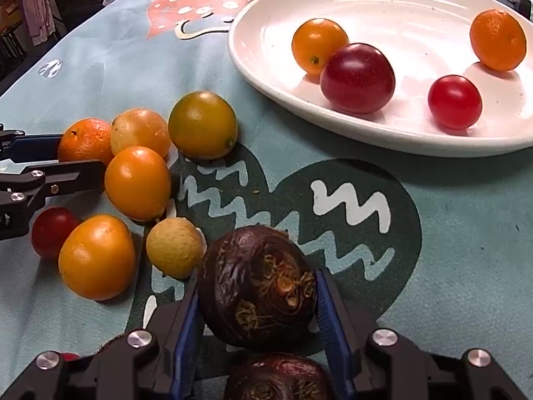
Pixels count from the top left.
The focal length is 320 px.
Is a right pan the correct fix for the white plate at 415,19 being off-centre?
yes
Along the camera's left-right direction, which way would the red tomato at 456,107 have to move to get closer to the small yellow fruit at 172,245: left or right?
left
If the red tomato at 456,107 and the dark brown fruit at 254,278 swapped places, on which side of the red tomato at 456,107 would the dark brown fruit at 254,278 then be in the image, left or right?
right
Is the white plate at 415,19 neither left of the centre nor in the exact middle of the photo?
yes
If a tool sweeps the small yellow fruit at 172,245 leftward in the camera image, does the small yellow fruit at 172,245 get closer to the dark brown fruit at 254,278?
no
